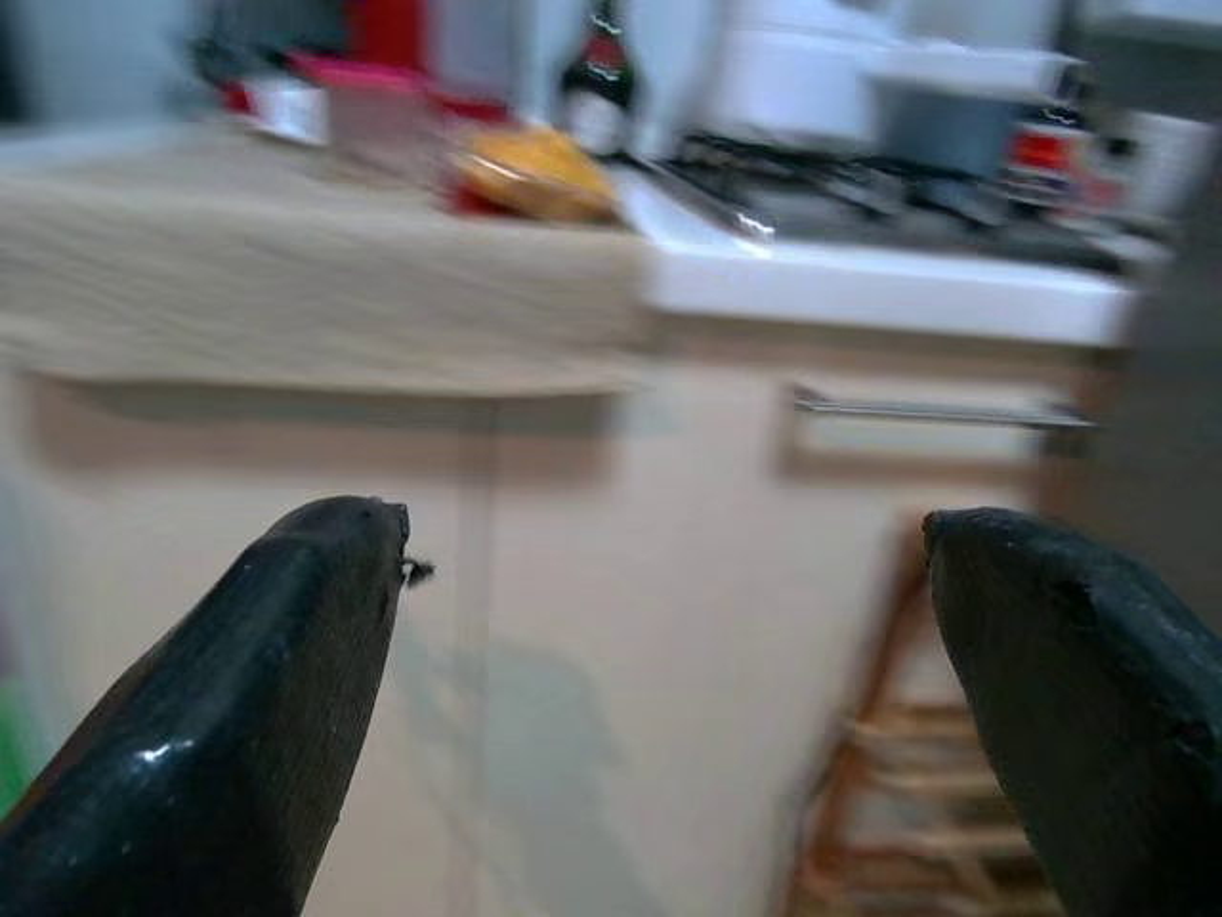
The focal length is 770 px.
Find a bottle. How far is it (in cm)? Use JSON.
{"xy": [600, 81], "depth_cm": 80.3}
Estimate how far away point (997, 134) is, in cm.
83.9
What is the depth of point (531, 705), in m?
0.57
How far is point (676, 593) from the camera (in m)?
0.54
